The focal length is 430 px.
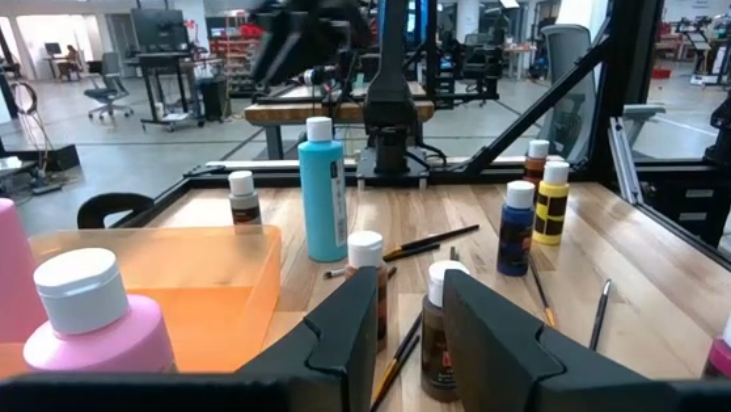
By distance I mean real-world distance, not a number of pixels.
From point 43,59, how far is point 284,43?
4712mm

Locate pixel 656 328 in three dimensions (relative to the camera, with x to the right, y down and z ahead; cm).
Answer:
(23.0, 9.6, 32.4)

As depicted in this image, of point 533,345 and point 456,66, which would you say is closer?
point 533,345

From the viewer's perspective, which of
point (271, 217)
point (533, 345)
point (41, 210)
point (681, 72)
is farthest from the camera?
point (681, 72)

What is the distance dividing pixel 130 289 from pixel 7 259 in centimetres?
10.8

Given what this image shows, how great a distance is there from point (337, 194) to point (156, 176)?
2.693 meters

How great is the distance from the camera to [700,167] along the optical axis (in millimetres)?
748

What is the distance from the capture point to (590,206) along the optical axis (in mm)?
542

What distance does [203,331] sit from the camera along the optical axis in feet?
1.115

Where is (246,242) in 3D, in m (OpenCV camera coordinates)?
(-0.109, 0.033, 0.392)

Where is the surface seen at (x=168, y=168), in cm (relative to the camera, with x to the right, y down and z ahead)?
(-132.6, -25.0, 288.0)

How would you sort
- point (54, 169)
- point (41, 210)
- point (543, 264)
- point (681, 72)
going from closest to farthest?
1. point (543, 264)
2. point (41, 210)
3. point (54, 169)
4. point (681, 72)

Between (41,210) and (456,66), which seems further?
(456,66)

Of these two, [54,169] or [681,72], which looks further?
[681,72]

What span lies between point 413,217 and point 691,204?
59.2 cm

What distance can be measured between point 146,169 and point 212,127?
1104 millimetres

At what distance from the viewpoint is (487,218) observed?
20.22 inches

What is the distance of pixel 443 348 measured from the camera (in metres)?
0.264

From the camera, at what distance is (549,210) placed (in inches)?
17.87

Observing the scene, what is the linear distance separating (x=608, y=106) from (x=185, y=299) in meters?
0.677

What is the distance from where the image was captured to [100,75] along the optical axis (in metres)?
4.176

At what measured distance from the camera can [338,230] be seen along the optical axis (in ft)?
1.424

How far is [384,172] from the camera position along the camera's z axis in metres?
0.676
